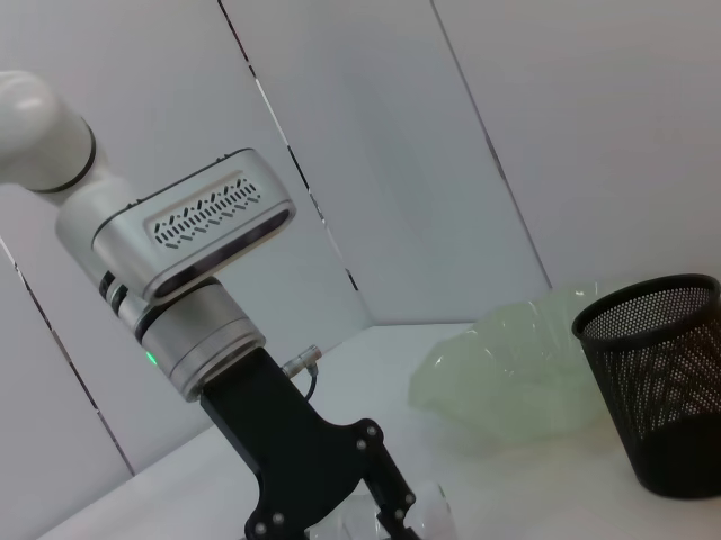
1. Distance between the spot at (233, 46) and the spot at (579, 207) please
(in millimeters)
approx 575 millimeters
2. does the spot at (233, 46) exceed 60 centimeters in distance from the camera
Yes
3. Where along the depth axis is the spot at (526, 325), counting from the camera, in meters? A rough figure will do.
I'd say 0.64 meters.
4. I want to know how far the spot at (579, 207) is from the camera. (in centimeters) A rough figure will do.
Its depth is about 64 centimeters.
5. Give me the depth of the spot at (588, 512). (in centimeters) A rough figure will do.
Around 42 centimeters.
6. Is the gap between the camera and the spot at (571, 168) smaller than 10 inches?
No
